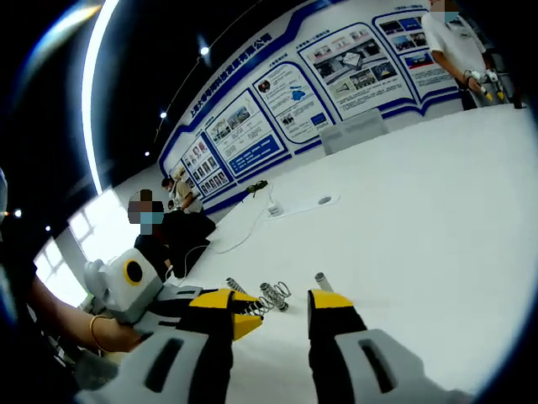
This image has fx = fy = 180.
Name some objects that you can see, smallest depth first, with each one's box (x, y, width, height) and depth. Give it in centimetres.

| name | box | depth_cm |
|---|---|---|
| metal cylinder | [314, 273, 20, 19] | 18.3 |
| white power adapter | [267, 200, 16, 17] | 56.9 |
| gray chair | [320, 109, 68, 47] | 80.5 |
| blue white poster board | [253, 62, 81, 82] | 194.0 |
| blue white poster board | [206, 89, 80, 88] | 251.2 |
| blue white poster board | [182, 132, 47, 64] | 334.3 |

